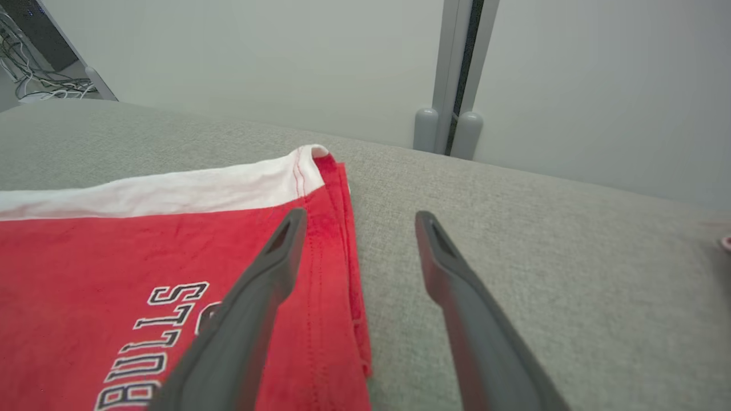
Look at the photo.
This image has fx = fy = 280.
Guess how far the grey post at [451, 73] is from the lens. In inches, please. A rough figure will do.

16in

Could you tell me how far apart the spot at pixel [521, 370] and the grey post at [451, 73] really are in inches? A rough figure will do.

17in

Find the distance between the spot at pixel [119, 170] and the camera. In inches, please. A rough figure will do.

9in

Depth-wise, how much farther is the spot at pixel [280, 49] than the spot at pixel [521, 370] in inches? A rough figure will do.

16in

I want to know how far the spot at pixel [505, 55] is from the camera. In inches, please. A rough figure will do.

14in

So how far away from us is the spot at pixel [670, 17] in this picture in inches? A rough figure will do.

11in

